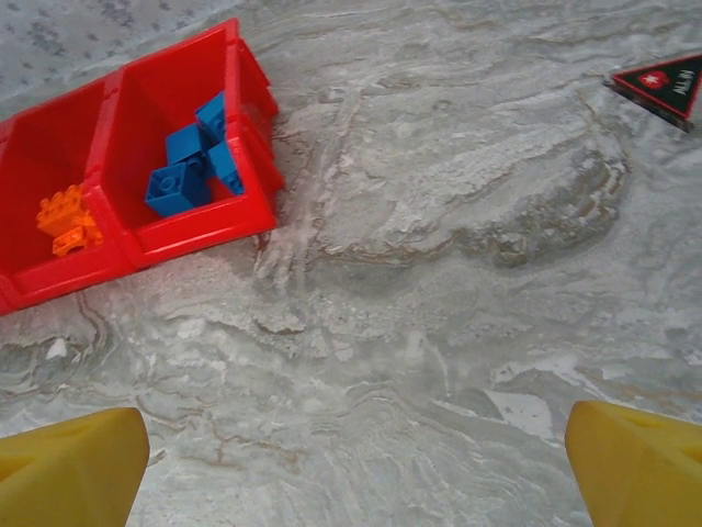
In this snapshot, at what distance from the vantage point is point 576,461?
91mm

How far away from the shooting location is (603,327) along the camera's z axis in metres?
0.23

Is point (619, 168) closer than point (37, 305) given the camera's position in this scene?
Yes

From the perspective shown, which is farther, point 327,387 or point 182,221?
point 182,221

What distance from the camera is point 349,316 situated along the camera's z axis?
284 millimetres

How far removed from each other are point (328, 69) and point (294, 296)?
0.23m

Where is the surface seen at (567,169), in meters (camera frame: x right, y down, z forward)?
(0.142, -0.062, 0.280)

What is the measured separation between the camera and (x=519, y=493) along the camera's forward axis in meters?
0.21

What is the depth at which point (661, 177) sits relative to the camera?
0.26 metres

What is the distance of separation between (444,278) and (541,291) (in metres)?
0.06

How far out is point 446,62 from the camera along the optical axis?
36.0 cm

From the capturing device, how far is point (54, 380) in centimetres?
34.3

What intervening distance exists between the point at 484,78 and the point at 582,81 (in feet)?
0.23

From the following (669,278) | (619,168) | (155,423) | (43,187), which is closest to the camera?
(669,278)

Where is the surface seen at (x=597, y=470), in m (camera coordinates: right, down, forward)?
(0.048, 0.041, 0.083)

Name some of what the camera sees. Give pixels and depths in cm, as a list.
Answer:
- black triangular card [661, 85]: 27.8 cm
- grey marbled tabletop [439, 329]: 26.1 cm

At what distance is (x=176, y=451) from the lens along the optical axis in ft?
0.92

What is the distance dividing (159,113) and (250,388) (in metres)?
0.27
